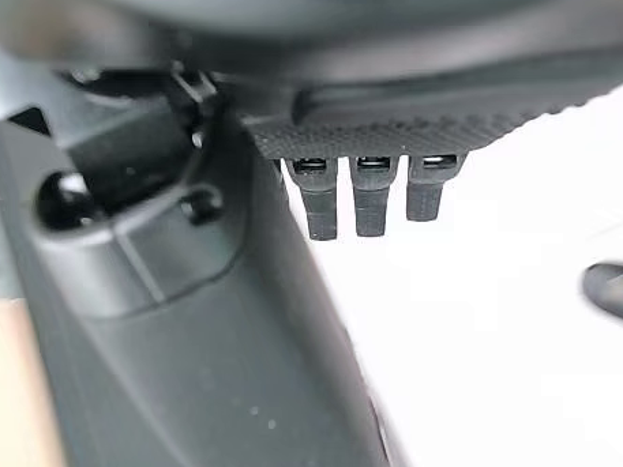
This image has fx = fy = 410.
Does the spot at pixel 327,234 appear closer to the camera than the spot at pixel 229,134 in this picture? no
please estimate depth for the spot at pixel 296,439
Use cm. around 7.9 cm
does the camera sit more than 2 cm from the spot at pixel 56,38 yes
